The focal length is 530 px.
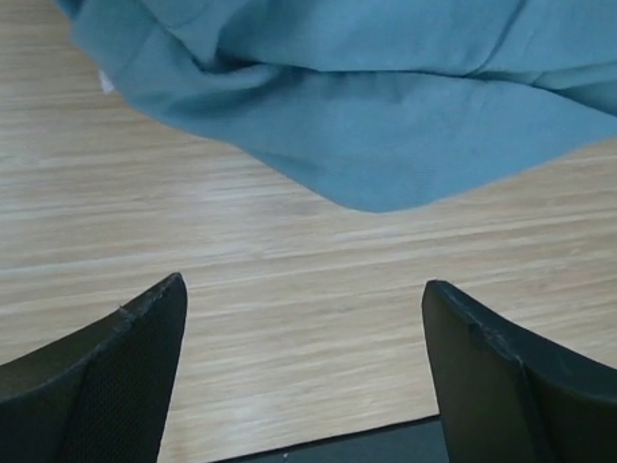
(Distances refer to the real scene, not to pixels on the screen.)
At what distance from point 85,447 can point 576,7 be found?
0.24m

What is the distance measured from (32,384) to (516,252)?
279 millimetres

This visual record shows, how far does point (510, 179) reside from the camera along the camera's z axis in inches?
11.13

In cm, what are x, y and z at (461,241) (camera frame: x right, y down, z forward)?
(8.5, 0.6, 29.1)

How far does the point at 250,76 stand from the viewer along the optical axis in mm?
207

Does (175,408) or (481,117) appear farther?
(175,408)

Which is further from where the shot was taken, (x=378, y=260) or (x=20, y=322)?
(x=378, y=260)

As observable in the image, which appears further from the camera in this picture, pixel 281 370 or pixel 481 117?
pixel 281 370

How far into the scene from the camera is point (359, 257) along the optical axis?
0.915 ft

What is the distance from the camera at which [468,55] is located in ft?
0.71

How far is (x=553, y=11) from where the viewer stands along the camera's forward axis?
22.0cm

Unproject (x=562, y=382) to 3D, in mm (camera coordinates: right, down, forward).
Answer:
(36, 22, 75)

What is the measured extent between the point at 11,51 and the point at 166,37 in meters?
0.07

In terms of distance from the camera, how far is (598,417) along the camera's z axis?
6.0 cm

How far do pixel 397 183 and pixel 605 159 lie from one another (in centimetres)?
13.2

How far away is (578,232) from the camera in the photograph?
0.31m

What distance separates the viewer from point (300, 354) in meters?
0.29

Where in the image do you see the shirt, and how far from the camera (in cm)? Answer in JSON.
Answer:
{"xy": [399, 62], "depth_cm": 21.4}
